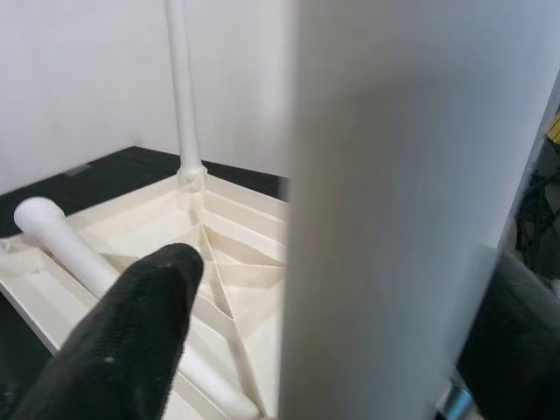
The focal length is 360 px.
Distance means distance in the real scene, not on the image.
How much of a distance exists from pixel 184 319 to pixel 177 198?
564mm

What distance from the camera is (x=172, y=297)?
7.8 centimetres

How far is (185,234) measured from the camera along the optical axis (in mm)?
531

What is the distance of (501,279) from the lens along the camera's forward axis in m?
0.07

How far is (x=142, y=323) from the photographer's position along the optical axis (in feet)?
0.22

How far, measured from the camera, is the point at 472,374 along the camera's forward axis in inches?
2.95

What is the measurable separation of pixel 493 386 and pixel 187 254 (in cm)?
7.5

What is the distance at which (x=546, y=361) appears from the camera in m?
0.06

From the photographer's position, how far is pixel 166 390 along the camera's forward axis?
7.1 cm

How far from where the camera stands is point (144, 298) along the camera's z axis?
7.2 cm

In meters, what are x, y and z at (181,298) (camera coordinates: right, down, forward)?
(-0.024, 0.021, 0.081)

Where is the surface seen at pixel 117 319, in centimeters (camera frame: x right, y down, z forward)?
(-3.1, 2.1, 6.5)

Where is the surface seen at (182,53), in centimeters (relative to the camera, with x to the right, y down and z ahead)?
(-15.0, -22.3, 51.3)

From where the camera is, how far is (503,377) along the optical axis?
0.221 feet
